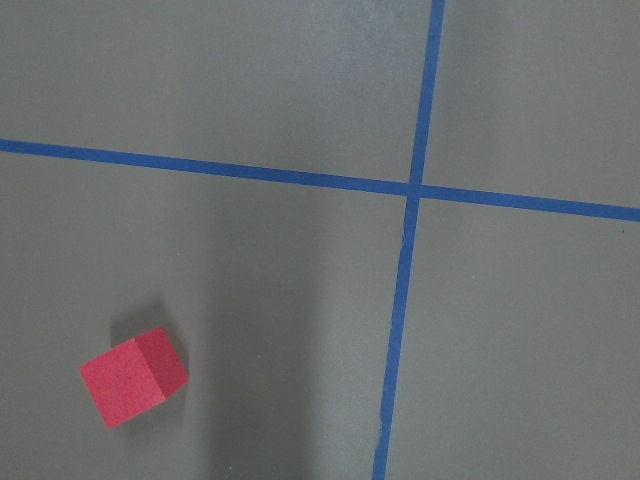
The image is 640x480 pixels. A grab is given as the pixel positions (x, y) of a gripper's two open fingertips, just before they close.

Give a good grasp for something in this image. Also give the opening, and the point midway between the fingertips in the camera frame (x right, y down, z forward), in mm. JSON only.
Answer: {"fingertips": [[113, 329], [179, 407]], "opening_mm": 79, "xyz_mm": [-136, 102, 360]}

